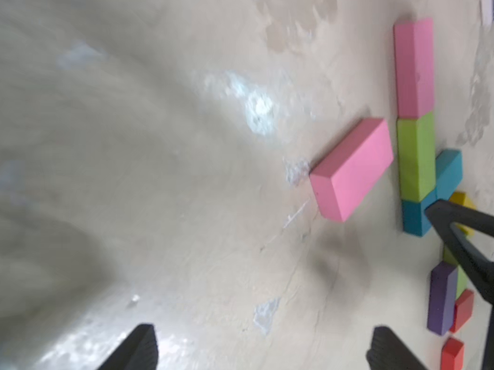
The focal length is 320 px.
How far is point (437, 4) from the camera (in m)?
0.239
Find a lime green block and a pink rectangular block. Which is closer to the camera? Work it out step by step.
Lime green block: at (416, 157), depth ≈ 22.2 cm
Pink rectangular block: at (354, 170), depth ≈ 16.8 cm
Depths: 16.8 < 22.2
Closer to the camera: pink rectangular block
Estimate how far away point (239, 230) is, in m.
0.139
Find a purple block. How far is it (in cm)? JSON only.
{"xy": [441, 299], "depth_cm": 29.6}
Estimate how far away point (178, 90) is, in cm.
11.4
